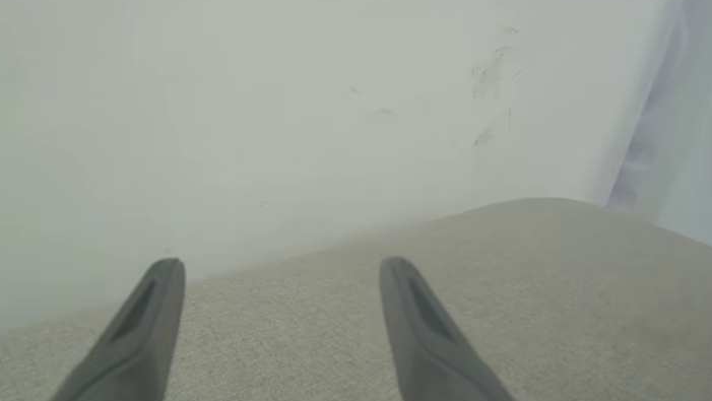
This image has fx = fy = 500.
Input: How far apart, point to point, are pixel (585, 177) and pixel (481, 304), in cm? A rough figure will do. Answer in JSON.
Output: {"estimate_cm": 72}
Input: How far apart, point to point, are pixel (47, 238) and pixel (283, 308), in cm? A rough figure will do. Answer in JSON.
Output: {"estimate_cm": 23}
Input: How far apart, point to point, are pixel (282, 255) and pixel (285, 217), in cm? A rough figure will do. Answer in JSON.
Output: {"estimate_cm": 4}
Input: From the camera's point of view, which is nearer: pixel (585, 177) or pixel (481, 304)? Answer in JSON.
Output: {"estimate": "pixel (481, 304)"}
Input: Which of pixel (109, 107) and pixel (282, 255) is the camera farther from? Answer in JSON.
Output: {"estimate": "pixel (282, 255)"}
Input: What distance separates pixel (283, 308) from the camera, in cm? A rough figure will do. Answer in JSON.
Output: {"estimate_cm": 31}
